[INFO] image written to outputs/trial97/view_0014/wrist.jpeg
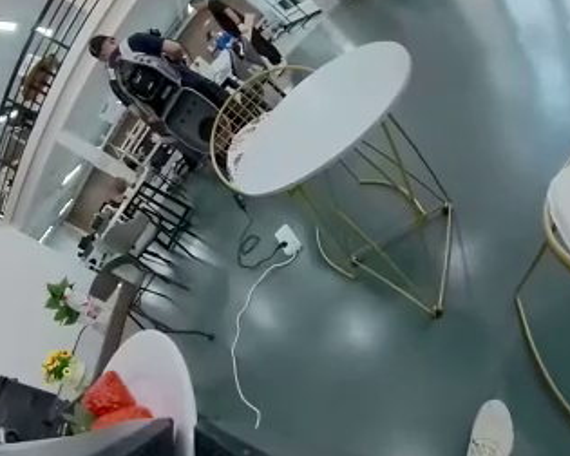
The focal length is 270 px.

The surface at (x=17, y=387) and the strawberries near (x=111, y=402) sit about 222.2 cm from each other.
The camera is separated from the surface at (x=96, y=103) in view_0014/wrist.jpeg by 396.0 cm.
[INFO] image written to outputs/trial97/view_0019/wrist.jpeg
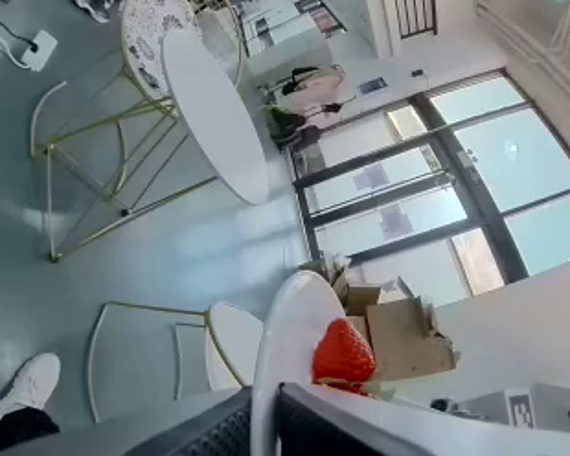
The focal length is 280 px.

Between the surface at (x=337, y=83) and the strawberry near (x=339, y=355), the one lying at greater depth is the surface at (x=337, y=83).
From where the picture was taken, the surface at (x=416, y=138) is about 439.0 cm away.
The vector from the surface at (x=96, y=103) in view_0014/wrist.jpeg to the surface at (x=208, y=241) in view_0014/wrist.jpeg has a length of 377.6 cm.
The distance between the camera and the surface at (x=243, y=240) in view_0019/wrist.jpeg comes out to 230.5 cm.
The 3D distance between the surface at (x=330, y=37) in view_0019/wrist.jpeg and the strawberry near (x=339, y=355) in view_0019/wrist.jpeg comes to 675.9 cm.
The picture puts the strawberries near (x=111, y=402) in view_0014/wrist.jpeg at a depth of 10.6 cm.
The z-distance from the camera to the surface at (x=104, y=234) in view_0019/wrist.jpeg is 92.7 cm.
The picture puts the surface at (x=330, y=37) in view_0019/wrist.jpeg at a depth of 538.9 cm.
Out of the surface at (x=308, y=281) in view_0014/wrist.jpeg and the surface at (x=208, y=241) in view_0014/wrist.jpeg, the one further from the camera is the surface at (x=208, y=241) in view_0014/wrist.jpeg.
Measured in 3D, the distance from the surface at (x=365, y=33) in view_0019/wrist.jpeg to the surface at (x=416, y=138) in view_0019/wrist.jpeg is 248.6 cm.
